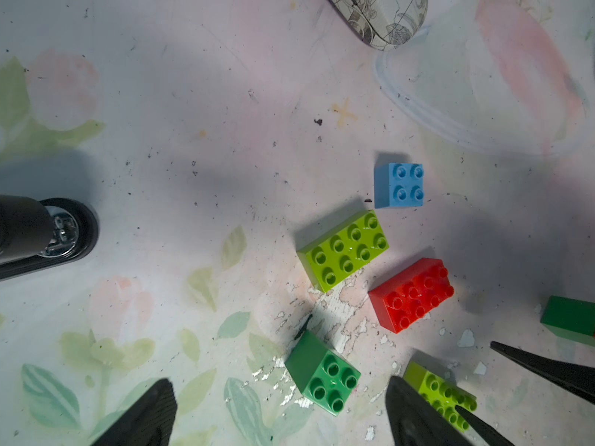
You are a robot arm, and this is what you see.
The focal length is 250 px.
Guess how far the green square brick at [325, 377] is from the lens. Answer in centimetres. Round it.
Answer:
I'd say 16 centimetres.
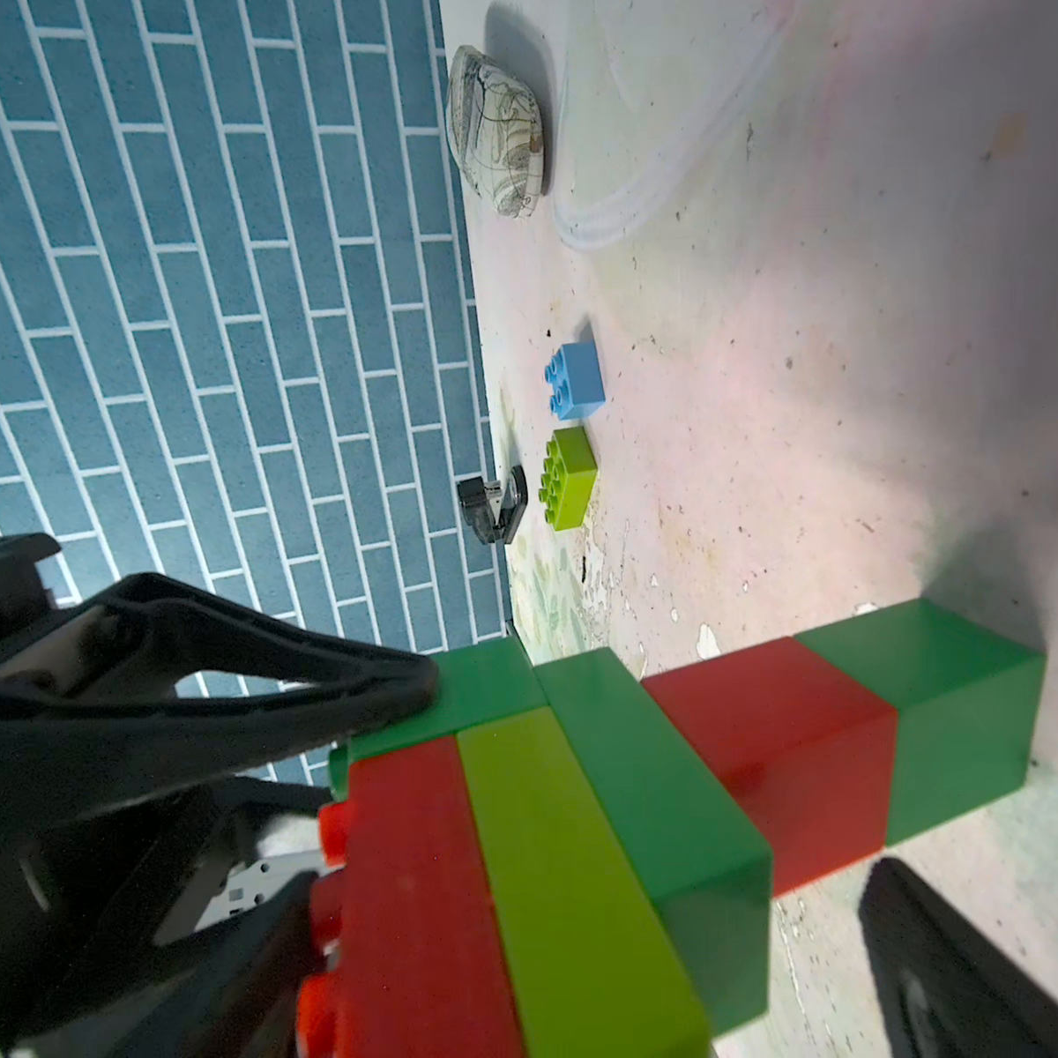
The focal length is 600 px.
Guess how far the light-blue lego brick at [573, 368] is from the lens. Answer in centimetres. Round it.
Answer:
I'd say 33 centimetres.
